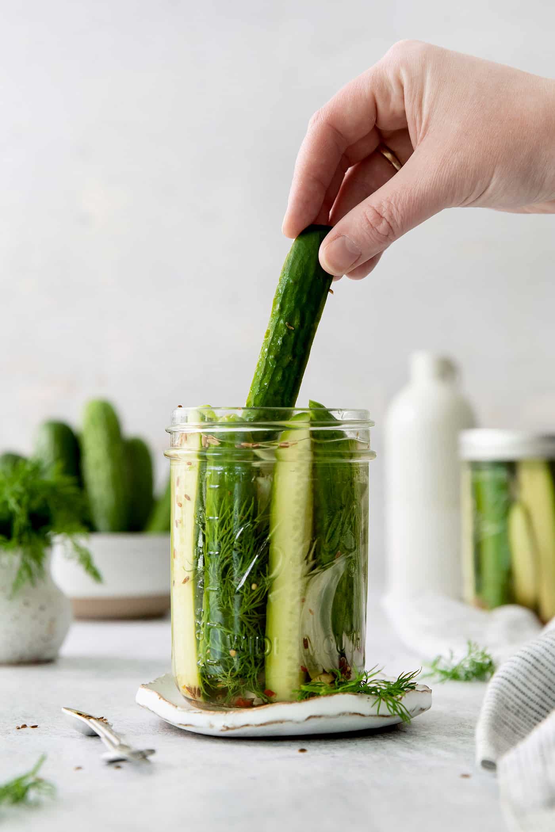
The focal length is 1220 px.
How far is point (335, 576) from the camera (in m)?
0.48
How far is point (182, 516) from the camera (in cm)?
49.7
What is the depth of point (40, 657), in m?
0.68
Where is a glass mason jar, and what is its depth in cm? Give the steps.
Location: (268, 549)
Opposite edges: (255, 704), (278, 409)
Span in pixels = sqrt((278 - 255)^2 + (704 - 409)^2) = 296 px
Actual span: about 11.7 cm
Depth = focal length * actual span / span in pixels = 1220 * 11.7 / 296 = 48.2 cm
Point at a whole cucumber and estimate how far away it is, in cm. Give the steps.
Location: (291, 323)
Opposite edges: (270, 405), (318, 226)
Span in pixels = sqrt((318 - 270)^2 + (405 - 226)^2) = 185 px
Actual span: about 7.8 cm
Depth = focal length * actual span / span in pixels = 1220 * 7.8 / 185 = 51.4 cm
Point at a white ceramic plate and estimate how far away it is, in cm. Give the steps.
Location: (275, 713)
Opposite edges: (138, 703), (427, 708)
Span in pixels = sqrt((427 - 138)^2 + (708 - 703)^2) = 289 px
Actual span: about 11.2 cm
Depth = focal length * actual span / span in pixels = 1220 * 11.2 / 289 = 47.3 cm
